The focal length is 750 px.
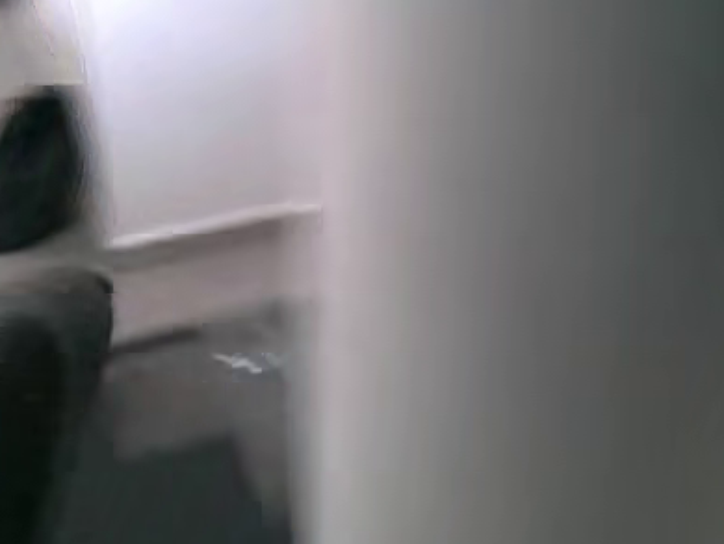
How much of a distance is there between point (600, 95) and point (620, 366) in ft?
0.074

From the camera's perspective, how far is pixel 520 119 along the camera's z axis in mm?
61

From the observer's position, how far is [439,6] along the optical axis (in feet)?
0.207

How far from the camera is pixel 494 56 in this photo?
0.061 metres

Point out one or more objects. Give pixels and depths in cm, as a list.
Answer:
- blurred leg [589, 207]: 6.1 cm

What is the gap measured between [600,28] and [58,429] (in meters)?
0.062

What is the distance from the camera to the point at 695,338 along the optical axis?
64 millimetres

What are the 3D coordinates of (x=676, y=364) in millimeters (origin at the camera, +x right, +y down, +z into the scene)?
(26, 7, 65)

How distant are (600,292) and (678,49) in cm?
2.0

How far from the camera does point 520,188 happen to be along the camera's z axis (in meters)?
0.063

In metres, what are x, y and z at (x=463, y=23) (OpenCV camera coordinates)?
(0.009, -0.021, 0.062)

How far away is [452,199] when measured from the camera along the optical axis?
0.066 meters

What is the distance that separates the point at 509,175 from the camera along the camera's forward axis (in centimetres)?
6.3

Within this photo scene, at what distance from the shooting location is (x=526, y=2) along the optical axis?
0.059m
